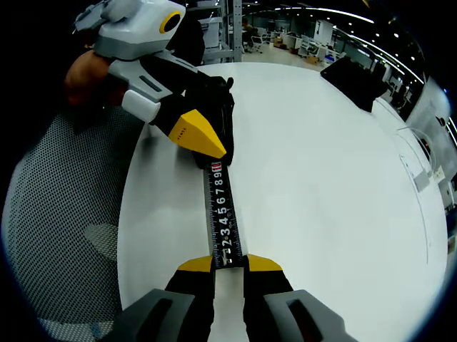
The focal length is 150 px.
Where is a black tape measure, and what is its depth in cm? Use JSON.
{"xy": [227, 253], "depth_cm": 10.7}
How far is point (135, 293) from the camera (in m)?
0.101
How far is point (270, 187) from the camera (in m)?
0.155
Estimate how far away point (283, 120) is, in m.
0.203
